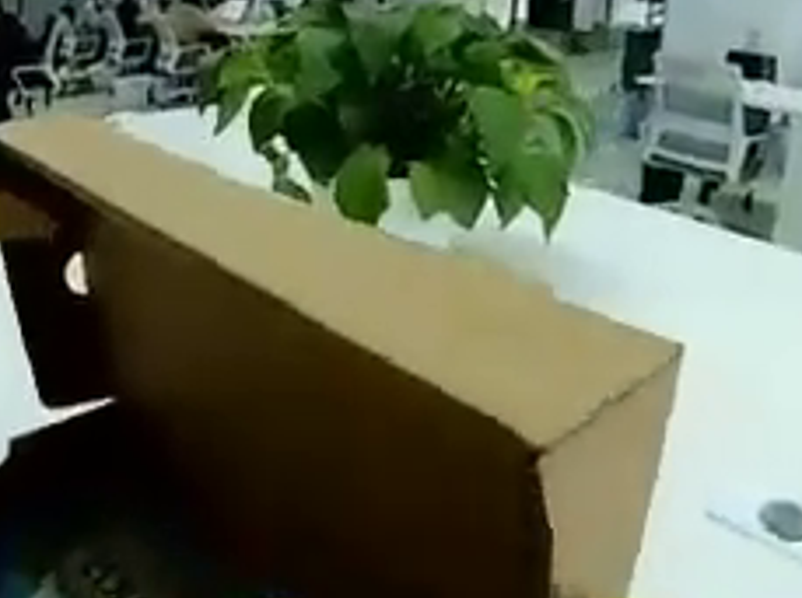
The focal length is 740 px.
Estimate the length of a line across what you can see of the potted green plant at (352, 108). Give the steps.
Real size ~ 37.8 cm
Edge pixels: (205, 95), (589, 129)
Size in the image = sqrt((589 - 205)**2 + (129 - 95)**2) = 386 px
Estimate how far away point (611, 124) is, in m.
4.590
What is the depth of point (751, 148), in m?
3.145
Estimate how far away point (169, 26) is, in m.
5.332
